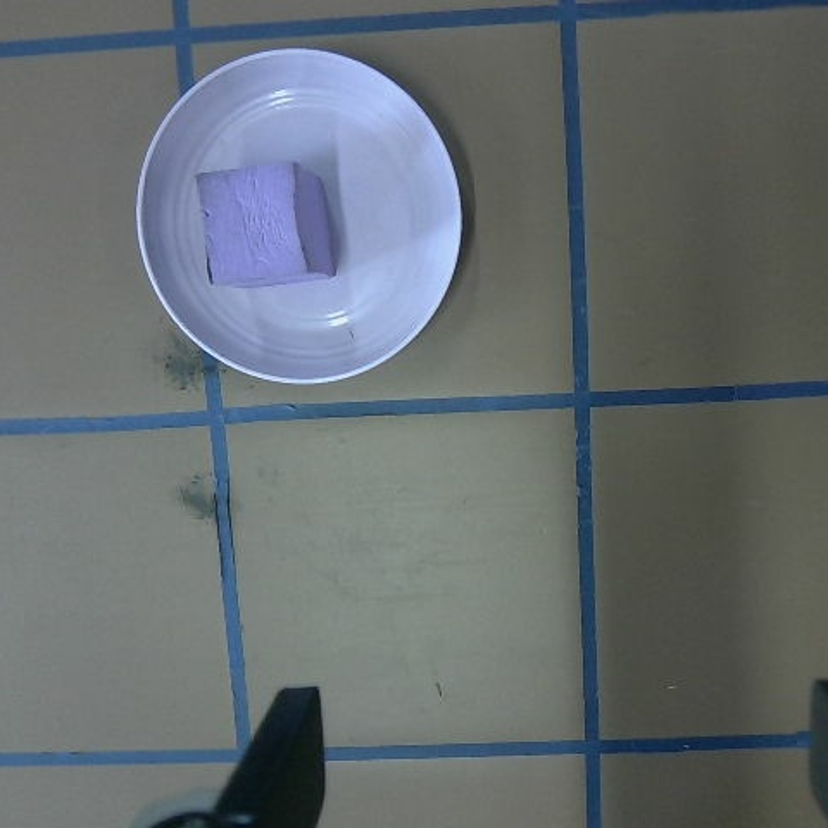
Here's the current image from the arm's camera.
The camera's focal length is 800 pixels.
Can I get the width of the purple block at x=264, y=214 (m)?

Approximately 0.073 m.

